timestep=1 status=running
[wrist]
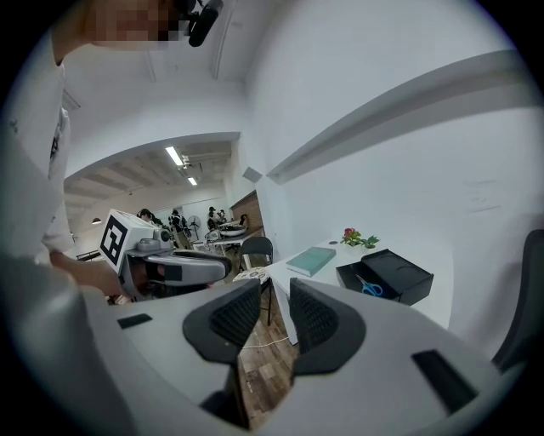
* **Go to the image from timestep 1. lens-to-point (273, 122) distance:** 1.1 m
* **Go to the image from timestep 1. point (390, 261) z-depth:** 0.4 m
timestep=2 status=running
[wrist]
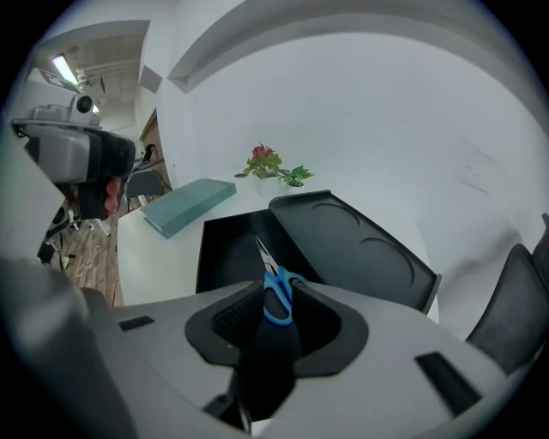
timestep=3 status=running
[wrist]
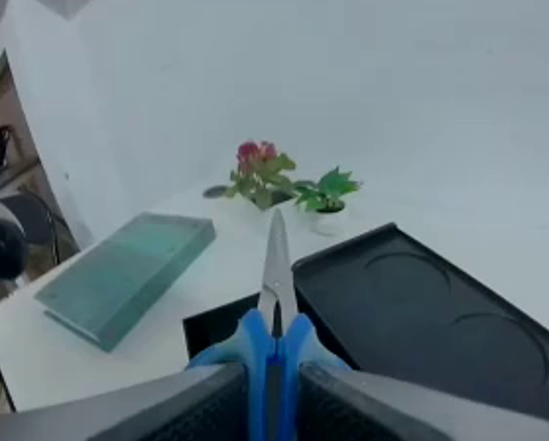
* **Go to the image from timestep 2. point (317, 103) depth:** 0.3 m
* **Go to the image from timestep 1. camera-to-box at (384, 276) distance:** 0.3 m
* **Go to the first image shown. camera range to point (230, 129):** 1.4 m
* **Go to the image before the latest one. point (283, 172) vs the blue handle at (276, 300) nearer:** the blue handle at (276, 300)
